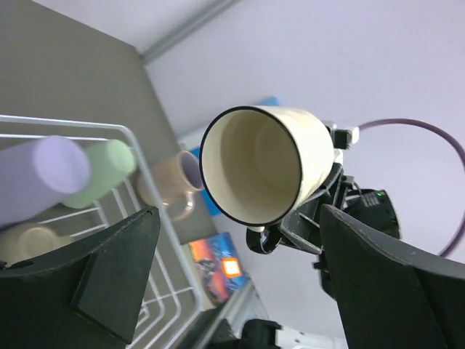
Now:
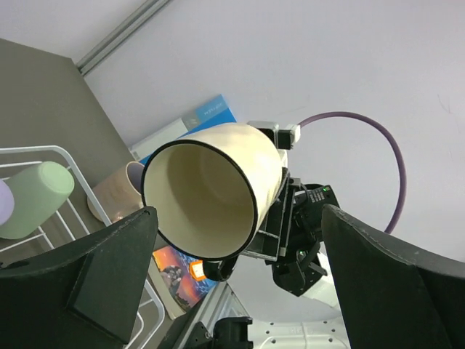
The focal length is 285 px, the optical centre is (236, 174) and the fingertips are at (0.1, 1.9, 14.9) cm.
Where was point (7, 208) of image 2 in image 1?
[82, 178]
